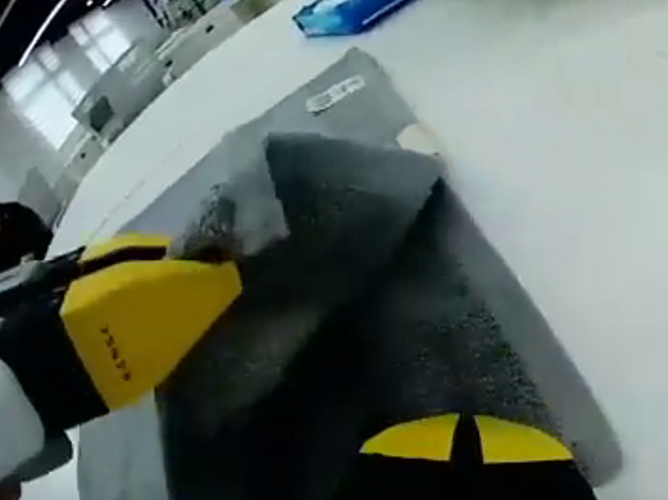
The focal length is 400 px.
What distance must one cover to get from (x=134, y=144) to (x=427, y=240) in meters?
0.835

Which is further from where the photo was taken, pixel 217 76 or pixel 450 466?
pixel 217 76

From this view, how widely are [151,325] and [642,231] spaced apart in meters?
0.157

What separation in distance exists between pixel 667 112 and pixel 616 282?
0.096 metres

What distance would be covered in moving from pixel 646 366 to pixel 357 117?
0.744ft

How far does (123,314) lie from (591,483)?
0.427 ft

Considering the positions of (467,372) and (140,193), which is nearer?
(467,372)

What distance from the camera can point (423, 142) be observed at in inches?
8.09

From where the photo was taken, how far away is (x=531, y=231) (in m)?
0.141

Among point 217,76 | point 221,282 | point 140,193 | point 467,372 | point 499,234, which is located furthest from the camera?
point 217,76

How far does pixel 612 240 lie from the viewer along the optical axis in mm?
117

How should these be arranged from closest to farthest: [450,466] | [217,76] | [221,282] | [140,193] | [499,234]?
[450,466], [221,282], [499,234], [140,193], [217,76]

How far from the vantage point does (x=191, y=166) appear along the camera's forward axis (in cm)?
42.3

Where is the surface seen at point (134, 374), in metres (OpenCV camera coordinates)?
(-0.050, 0.029, 0.084)

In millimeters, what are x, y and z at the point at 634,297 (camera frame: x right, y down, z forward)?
(96, 17, 102)

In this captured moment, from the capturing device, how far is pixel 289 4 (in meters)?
0.772

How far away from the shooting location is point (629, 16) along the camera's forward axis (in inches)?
6.97

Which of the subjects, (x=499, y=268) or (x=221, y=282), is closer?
(x=221, y=282)

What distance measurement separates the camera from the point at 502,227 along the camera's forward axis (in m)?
0.150

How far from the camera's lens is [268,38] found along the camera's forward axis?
624 millimetres

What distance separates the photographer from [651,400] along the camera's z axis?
8.4 cm

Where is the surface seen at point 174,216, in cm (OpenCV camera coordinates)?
(-15.6, -3.0, 36.3)

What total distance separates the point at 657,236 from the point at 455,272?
7.8 cm
